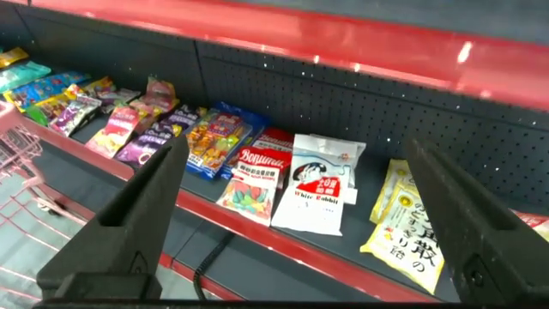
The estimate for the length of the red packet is 16 centimeters.
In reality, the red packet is 10 centimeters wide.
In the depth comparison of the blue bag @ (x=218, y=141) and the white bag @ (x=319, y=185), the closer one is the white bag.
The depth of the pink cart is 55 centimeters.
